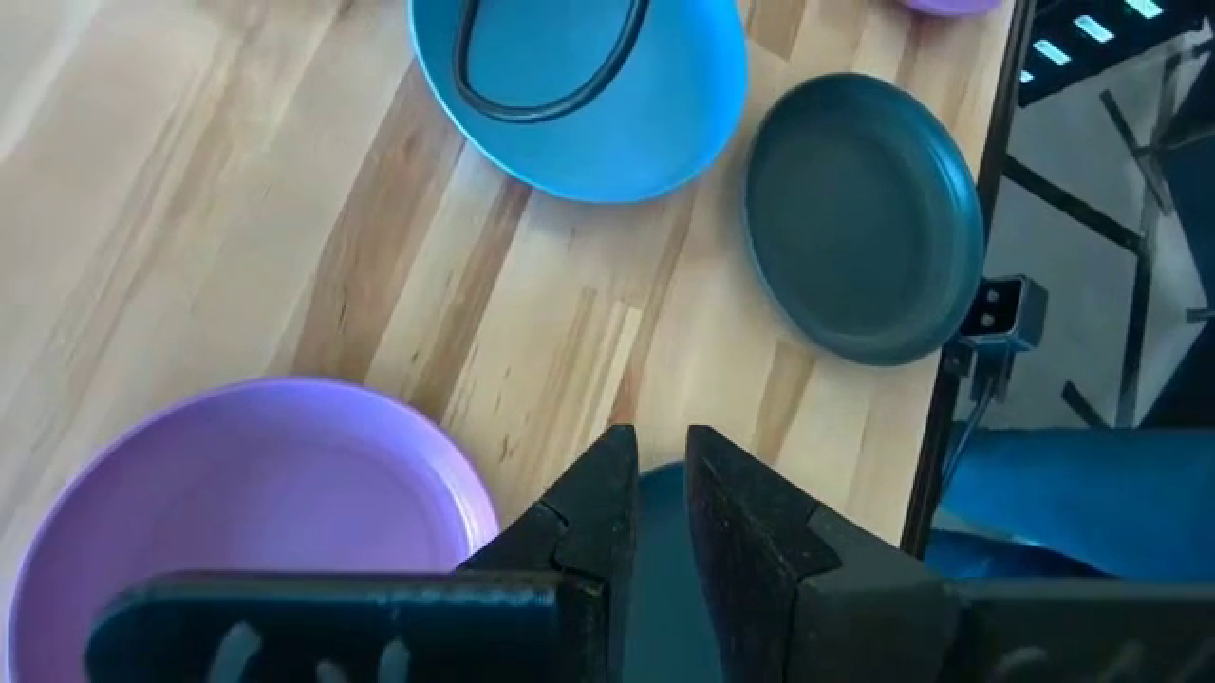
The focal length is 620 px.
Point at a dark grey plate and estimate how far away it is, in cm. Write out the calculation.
Pixel: (862, 200)
Edge pixels: (816, 78), (910, 361)
Span in pixels = sqrt((910 - 816)^2 + (361 - 78)^2) = 298 px
True span ≈ 19.8 cm
Distance from the camera = focal length * true span / span in pixels = 620 * 19.8 / 298 = 41.2 cm
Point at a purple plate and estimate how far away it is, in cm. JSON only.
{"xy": [289, 475], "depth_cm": 29.8}
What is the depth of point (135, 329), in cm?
28.6
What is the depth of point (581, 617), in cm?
3.6
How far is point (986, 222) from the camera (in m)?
0.467
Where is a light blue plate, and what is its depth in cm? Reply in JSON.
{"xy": [617, 152], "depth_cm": 37.3}
